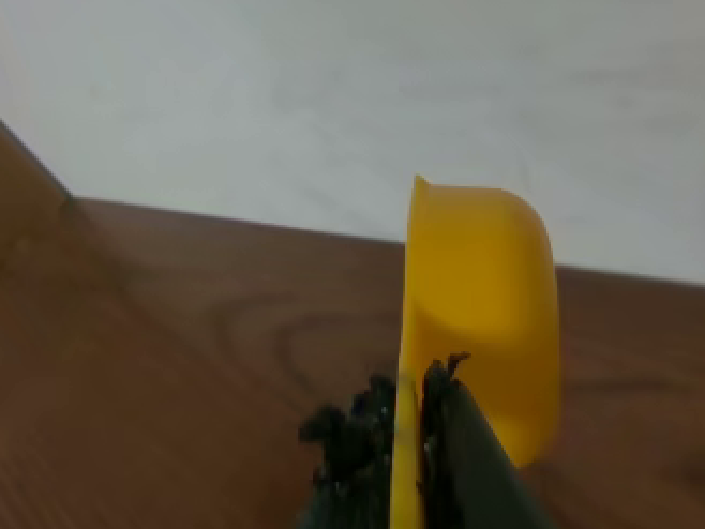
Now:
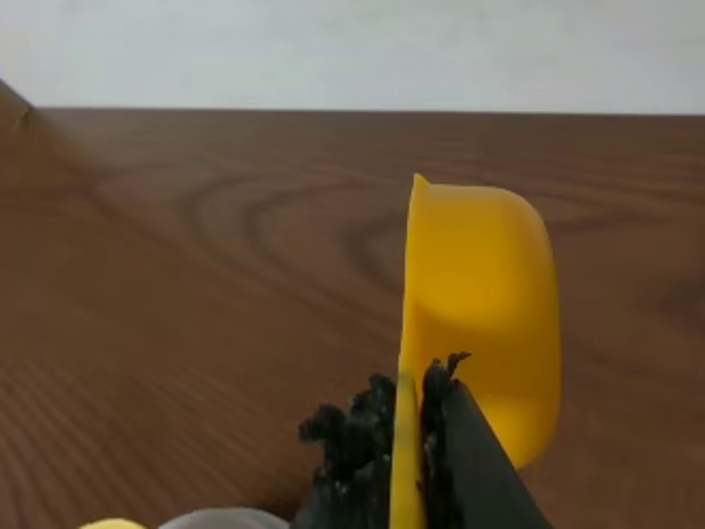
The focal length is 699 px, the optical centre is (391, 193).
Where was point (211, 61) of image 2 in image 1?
[256, 179]
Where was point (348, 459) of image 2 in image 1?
on the gripper
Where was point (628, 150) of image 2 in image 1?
[657, 315]
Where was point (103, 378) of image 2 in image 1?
[119, 487]
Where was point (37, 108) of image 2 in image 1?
[76, 198]
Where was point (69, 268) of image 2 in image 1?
[94, 367]
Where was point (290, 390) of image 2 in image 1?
hidden
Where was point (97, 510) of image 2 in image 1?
out of view
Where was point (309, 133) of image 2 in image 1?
[344, 259]
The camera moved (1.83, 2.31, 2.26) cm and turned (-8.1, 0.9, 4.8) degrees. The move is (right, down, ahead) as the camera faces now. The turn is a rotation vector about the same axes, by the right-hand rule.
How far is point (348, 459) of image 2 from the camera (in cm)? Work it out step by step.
In image 1: it moves with the camera, so can't triangulate
Depth ≈ 7.7 cm
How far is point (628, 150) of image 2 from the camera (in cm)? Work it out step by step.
In image 1: (657, 315)
Lens distortion: small
With the camera's turn undone = (657, 315) rotated by (8.1, -0.9, -4.8) degrees = (646, 193)
Disparity in y = 193 - 150 = 43 px
Pixels from centre = 193 - 193 = 0 px
Depth = (focal length × move down - pixels from centre × move ahead) / disparity = (699 × 2.31 - 0 × 2.26) / 43 = (1614.69 - 0) / 43 = 1614.69 / 43 = 37.6 cm
